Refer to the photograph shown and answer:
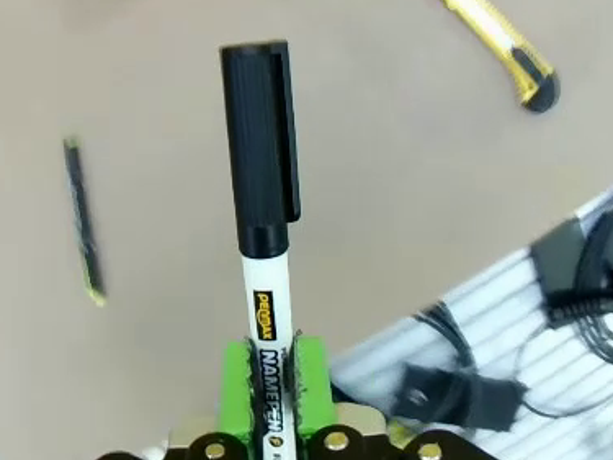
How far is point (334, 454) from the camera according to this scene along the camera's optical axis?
10.4cm

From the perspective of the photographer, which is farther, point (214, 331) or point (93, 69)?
point (214, 331)

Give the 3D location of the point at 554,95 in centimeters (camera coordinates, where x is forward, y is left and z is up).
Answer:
(43.3, -19.9, 10.2)

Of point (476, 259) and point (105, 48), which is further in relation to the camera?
point (476, 259)

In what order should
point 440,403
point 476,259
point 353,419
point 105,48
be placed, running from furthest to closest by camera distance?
point 440,403, point 476,259, point 105,48, point 353,419

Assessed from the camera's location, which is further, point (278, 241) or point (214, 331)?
point (214, 331)

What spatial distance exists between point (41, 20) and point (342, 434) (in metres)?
0.436

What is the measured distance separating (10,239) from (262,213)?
0.415m

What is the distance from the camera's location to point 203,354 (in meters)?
0.485

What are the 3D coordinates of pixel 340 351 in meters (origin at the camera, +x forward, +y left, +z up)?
(0.484, -0.029, -0.100)

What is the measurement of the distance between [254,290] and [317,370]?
24mm

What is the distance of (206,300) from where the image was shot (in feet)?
1.558

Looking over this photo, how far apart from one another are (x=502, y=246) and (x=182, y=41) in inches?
11.87

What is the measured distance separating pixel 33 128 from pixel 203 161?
0.146 meters

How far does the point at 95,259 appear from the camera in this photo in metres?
0.466

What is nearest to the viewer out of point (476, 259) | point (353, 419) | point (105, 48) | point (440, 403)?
point (353, 419)

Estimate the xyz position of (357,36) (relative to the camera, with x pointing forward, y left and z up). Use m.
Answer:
(0.433, -0.040, 0.145)

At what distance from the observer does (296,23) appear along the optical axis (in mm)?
430

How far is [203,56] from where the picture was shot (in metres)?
0.434

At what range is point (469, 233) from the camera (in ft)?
1.524

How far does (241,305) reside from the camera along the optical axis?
47.6 cm

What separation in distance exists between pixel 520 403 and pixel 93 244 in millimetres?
499

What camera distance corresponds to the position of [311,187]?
45.6 centimetres
